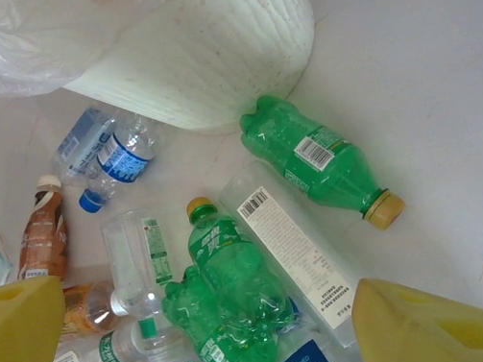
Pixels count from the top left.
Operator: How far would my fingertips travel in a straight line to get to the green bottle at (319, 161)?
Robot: 244 millimeters, roughly.
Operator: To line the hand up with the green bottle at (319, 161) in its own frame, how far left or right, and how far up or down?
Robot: Shift 93 millimeters right and 70 millimeters down.
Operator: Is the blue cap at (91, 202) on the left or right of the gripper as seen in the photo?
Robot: I'm going with left.
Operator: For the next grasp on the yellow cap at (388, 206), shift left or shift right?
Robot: Right, judging by the image.
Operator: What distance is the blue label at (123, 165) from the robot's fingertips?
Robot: About 371 millimeters.
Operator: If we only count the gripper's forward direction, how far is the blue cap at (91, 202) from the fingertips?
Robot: About 341 millimeters along the axis.
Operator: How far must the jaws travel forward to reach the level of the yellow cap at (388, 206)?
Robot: Still 181 millimeters.
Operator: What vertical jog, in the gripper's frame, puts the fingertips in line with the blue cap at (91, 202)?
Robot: Shift 194 millimeters down.
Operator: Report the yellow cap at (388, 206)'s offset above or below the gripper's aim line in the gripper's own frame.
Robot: The gripper should go 93 millimeters down.
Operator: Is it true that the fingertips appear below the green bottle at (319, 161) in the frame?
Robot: Yes.
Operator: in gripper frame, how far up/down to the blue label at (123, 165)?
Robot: It's 135 millimeters down.
